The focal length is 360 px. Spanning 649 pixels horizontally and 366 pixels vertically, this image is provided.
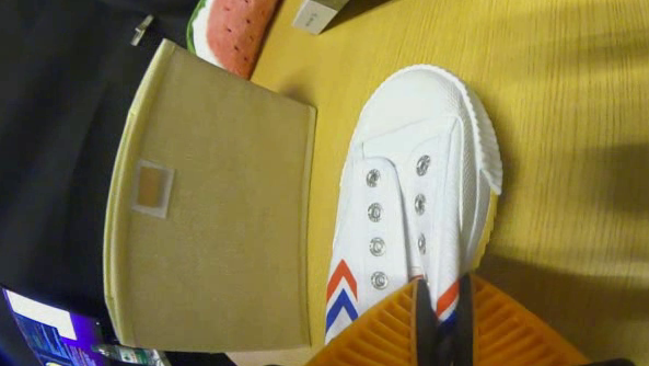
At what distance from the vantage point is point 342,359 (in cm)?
9.2

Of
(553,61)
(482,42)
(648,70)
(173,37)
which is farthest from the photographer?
(173,37)

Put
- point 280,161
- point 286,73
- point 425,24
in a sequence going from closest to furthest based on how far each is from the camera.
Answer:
point 425,24 < point 280,161 < point 286,73

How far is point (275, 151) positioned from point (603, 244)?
0.269 m

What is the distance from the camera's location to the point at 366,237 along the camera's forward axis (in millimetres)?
162

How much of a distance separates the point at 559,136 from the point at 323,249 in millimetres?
218

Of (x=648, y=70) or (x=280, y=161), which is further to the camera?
(x=280, y=161)

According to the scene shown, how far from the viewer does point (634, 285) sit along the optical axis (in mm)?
118

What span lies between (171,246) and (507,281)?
22.7 cm

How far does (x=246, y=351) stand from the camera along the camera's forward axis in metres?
0.270

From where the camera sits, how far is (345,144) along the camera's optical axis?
31.6 cm

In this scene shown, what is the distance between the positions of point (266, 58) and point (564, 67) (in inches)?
18.17

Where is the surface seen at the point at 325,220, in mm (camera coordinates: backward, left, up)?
(-316, 0, -38)

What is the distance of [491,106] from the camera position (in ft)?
0.668

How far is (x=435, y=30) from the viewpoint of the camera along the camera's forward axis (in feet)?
0.851

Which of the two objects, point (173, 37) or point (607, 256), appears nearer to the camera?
point (607, 256)

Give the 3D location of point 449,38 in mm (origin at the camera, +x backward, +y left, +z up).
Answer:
(-244, -91, 128)

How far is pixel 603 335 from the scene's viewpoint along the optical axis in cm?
12.4

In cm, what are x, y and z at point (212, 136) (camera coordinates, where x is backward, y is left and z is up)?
(-28.4, 9.3, 3.9)

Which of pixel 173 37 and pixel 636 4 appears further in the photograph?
pixel 173 37

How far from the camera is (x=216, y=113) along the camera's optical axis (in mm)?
287

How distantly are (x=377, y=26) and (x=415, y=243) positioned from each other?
0.275 m

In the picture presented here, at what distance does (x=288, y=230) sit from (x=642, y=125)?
28.4cm
